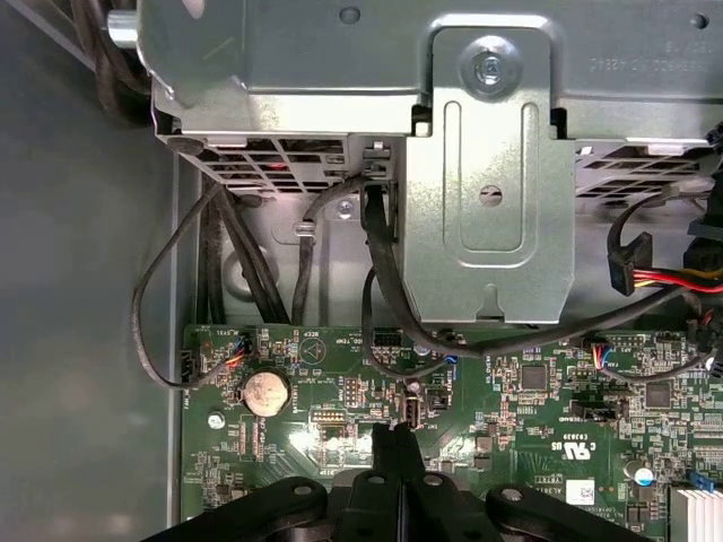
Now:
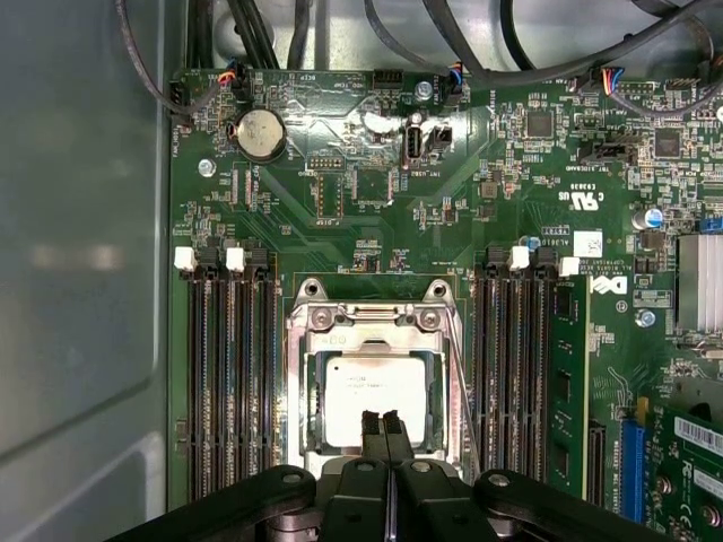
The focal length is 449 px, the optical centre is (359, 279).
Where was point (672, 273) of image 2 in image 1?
[664, 521]
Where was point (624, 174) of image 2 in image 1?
[615, 424]
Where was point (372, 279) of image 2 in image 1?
hidden
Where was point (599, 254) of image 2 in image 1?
[591, 502]
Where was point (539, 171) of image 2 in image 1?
[533, 422]
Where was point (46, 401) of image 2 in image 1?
out of view
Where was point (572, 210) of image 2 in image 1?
[564, 459]
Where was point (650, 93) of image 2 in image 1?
[640, 345]
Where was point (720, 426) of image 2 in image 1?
out of view
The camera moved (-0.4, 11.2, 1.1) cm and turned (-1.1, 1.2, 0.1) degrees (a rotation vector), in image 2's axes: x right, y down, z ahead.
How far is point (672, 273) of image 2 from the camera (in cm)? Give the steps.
Same point in image 1: (664, 521)
Lens distortion: small
With the camera's turn undone = (664, 521) rotated by (1.1, -1.2, -0.1) degrees = (648, 506)
Disparity in y = 506 - 273 = 233 px
Pixels from centre = 506 - 279 = 227 px
Depth = (focal length * move down - pixels from centre * move ahead) / disparity = (449 * 11.2 - 227 * 1.1) / 233 = (5028.8 - 249.7) / 233 = 4779.1 / 233 = 20.5 cm
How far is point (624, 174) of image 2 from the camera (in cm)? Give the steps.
Same point in image 1: (615, 424)
Lens distortion: small
With the camera's turn undone = (615, 424) rotated by (1.1, -1.2, -0.1) degrees = (601, 412)
Disparity in y = 412 - 174 = 238 px
Pixels from centre = 412 - 279 = 133 px
Depth = (focal length * move down - pixels from centre * move ahead) / disparity = (449 * 11.2 - 133 * 1.1) / 238 = (5028.8 - 146.3) / 238 = 4882.5 / 238 = 20.5 cm
